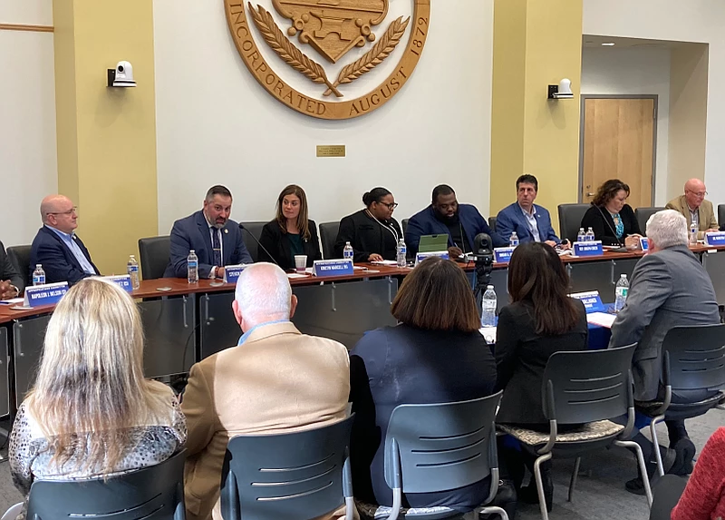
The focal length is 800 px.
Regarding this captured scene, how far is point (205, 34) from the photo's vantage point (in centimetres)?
609

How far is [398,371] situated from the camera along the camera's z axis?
2424mm

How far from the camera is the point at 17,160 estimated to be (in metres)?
5.66

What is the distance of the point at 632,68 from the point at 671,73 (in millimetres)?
525

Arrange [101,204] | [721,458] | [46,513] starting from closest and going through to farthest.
[721,458] < [46,513] < [101,204]

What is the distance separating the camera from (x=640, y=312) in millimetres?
3414

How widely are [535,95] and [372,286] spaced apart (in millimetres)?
3207

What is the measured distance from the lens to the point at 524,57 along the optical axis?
7.33 m

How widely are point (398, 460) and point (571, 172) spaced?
597 cm

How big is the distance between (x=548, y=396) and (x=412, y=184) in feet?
14.8

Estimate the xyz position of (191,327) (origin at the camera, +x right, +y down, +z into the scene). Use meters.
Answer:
(-0.99, 0.39, 4.62)

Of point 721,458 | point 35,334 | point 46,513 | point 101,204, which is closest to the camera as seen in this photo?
point 721,458

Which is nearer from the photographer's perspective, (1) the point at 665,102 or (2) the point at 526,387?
(2) the point at 526,387

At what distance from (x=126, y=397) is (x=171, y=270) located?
10.8 ft

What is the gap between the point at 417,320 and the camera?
8.15 ft

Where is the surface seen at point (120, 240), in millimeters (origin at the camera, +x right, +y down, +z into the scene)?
(-1732, -136, 5703)

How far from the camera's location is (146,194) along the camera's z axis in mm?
5754

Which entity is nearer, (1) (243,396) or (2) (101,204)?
(1) (243,396)

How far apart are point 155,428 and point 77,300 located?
358 millimetres

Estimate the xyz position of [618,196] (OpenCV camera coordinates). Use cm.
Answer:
(211, -52, 659)

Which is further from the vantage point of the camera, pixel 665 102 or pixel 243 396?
pixel 665 102

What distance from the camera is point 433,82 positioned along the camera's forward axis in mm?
7246

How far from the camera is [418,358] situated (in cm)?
244
